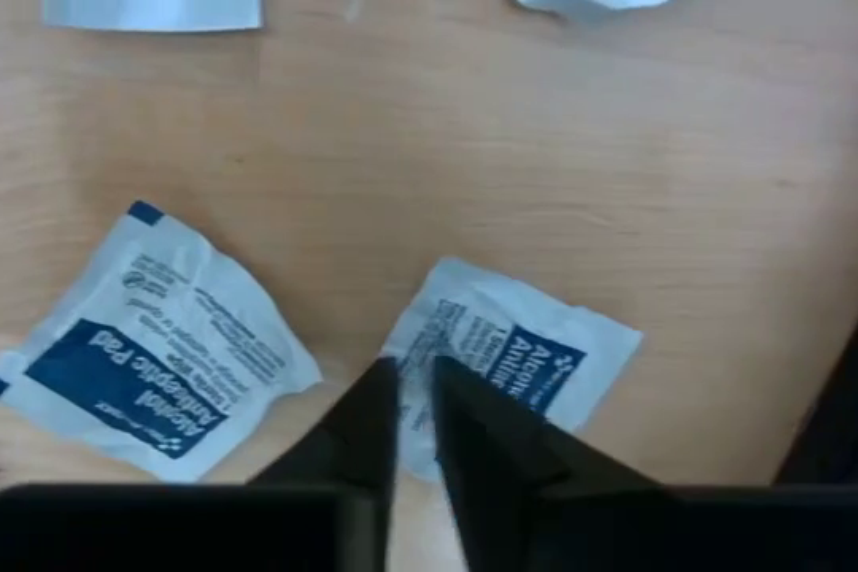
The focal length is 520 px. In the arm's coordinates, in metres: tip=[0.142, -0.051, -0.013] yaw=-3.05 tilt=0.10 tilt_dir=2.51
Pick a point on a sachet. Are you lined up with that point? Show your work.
Sachet: pixel (437, 324)
Going straight down, the gripper lands at: (411, 371)
Error right in the picture ~ 0.005 m
Error up in the picture ~ 0.012 m
Picture right, in the arm's axes = (cos(yaw), sin(yaw)) = (cos(-3.05), sin(-3.05)) = (-0.996, -0.091)
Picture up, in the arm's axes = (-sin(yaw), cos(yaw)) = (0.091, -0.996)
Move = error right * picture right + error up * picture up = 0.005 * (-0.996, -0.091) + 0.012 * (0.091, -0.996) = (-0.004, -0.012) m
New position = tip + move = (0.142, -0.051) + (-0.004, -0.012) = (0.138, -0.063) m
Distance to move = sqrt((-0.004)**2 + (-0.012)**2) = 0.013 m
Lined up (within 0.02 m)? 0.013 < 0.02, so yes
